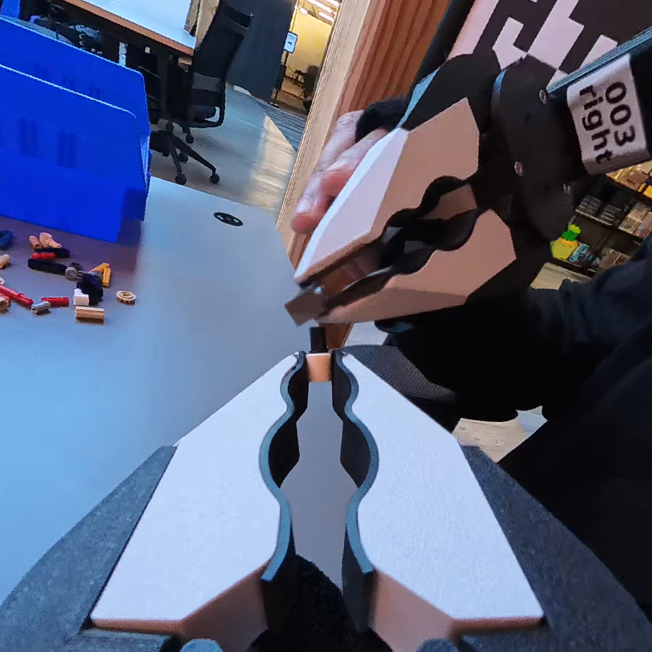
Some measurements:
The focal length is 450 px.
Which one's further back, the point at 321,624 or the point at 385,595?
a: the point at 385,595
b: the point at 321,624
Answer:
b: the point at 321,624
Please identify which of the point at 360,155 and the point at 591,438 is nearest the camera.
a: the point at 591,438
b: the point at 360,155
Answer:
b: the point at 360,155
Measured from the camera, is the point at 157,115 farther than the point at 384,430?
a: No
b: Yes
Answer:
b: Yes
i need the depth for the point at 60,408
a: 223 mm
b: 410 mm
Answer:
a: 223 mm
